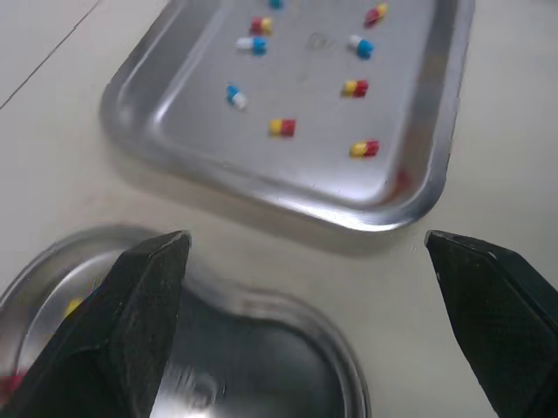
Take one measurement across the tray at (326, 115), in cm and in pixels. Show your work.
Physical size: about 21.4 cm
Edges: (101, 115), (455, 115)
Size in the image = 455 - 101 = 354 px
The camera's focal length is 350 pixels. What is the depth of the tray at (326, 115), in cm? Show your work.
Distance = focal length * physical size / size in the image = 350 * 21.4 / 354 = 21.2 cm
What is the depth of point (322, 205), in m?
0.18
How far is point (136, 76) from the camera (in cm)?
22.0
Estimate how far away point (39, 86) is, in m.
0.25
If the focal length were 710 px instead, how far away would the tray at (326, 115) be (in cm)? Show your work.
Distance = focal length * physical size / size in the image = 710 * 21.4 / 354 = 42.9 cm
